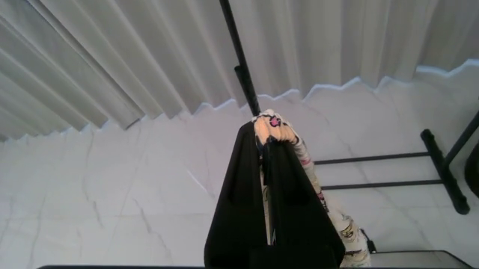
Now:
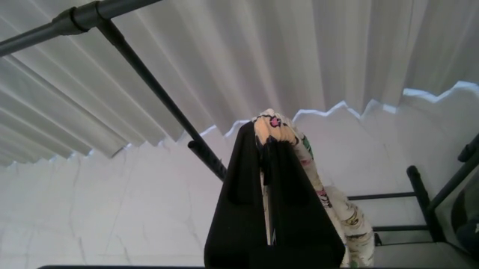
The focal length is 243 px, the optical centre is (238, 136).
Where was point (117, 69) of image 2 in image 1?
[148, 31]
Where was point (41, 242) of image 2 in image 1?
[54, 206]
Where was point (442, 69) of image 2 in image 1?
[454, 42]
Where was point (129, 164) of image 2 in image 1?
[145, 135]
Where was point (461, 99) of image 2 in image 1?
[470, 73]
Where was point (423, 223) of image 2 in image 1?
[437, 177]
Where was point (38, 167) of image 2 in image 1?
[50, 139]
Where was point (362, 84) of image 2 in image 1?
[378, 54]
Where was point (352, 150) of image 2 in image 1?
[367, 119]
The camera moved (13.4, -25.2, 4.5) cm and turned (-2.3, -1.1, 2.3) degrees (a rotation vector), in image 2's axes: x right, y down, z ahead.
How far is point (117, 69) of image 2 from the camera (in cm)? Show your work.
In image 1: (148, 31)
Lens distortion: small
Corrected for the turn = (148, 31) rotated by (2.3, 1.1, -2.3) degrees = (147, 24)
Shift in y = 24 - 69 = -45 px
Pixels from centre = 24 - 136 = -112 px
Depth = (focal length · move down - pixels from centre · move ahead) / shift = (243 · (-25.2) - (-112) · 4.5) / (-45) = (-6123.6 - (-504)) / (-45) = -5619.6 / (-45) = 124.9 cm
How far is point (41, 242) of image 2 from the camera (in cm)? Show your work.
In image 1: (54, 206)
Lens distortion: small
Corrected for the turn = (54, 206) rotated by (2.3, 1.1, -2.3) degrees = (66, 202)
Shift in y = 202 - 242 = -40 px
Pixels from centre = 202 - 136 = 66 px
Depth = (focal length · move down - pixels from centre · move ahead) / shift = (243 · (-25.2) - 66 · 4.5) / (-40) = (-6123.6 - 297) / (-40) = -6420.6 / (-40) = 160.5 cm
